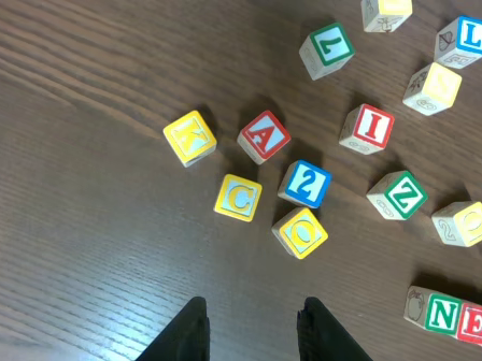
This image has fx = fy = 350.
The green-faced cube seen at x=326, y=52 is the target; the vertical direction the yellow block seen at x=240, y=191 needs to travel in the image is up.
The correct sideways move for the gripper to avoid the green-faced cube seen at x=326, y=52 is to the left.
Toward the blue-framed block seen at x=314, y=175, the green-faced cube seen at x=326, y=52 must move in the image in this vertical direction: down.
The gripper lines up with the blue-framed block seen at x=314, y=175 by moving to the right.
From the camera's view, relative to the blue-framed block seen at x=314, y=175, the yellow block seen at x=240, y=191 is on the left.
